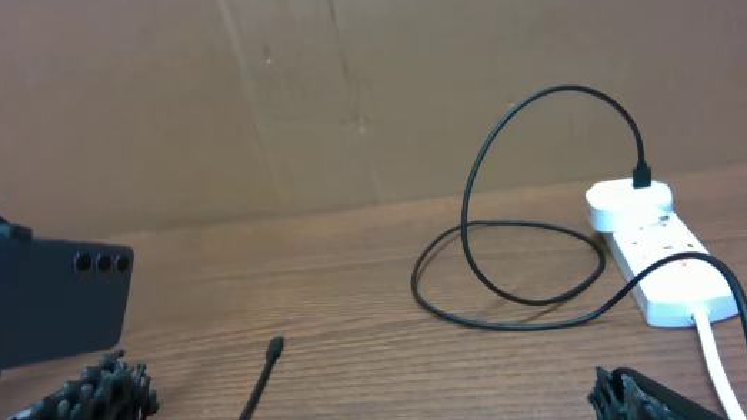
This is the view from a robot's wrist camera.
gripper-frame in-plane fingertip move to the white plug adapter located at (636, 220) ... Right by 22.5 centimetres, down by 9.9 centimetres.
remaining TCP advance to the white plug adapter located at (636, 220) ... 30.1 centimetres.
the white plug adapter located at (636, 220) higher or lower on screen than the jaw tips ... Higher.
